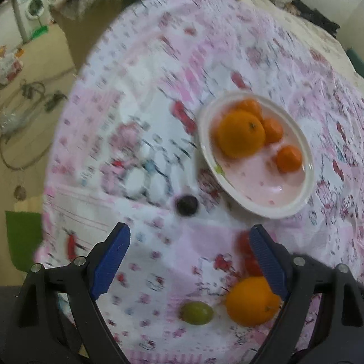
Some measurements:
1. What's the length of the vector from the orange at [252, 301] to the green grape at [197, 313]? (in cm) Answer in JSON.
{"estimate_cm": 5.7}
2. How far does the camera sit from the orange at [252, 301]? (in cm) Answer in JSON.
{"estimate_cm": 13.4}
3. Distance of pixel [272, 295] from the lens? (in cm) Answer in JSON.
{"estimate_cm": 13.5}
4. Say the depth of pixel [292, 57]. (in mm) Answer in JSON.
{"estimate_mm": 330}
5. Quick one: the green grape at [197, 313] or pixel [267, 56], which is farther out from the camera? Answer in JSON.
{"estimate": "pixel [267, 56]"}
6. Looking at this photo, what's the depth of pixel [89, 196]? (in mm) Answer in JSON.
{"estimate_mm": 164}
